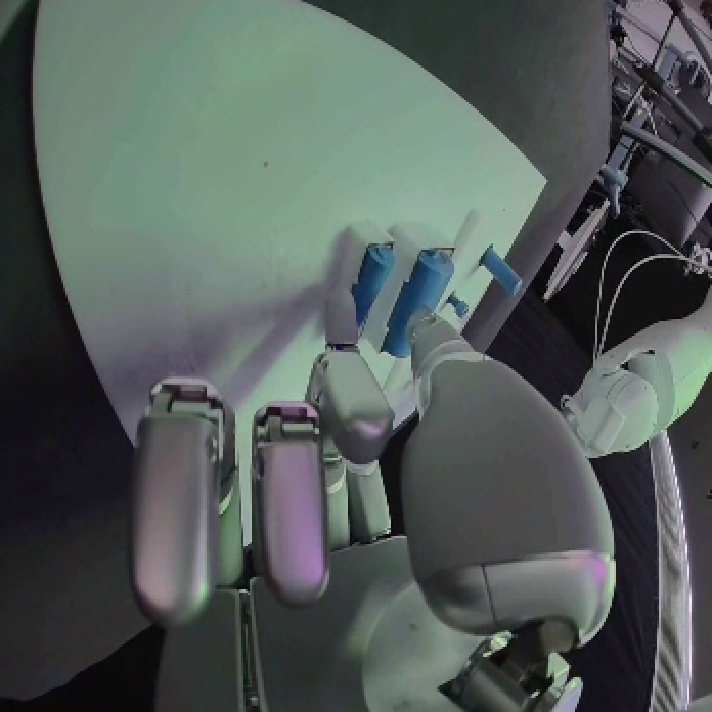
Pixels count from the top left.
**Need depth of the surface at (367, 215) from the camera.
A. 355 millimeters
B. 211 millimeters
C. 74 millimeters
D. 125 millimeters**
D

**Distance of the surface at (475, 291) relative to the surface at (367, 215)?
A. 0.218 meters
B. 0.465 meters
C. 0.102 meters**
A

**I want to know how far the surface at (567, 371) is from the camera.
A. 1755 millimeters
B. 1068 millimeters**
A

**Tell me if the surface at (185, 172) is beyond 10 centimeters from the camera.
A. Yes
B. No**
B

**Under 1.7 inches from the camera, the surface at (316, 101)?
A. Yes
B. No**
B

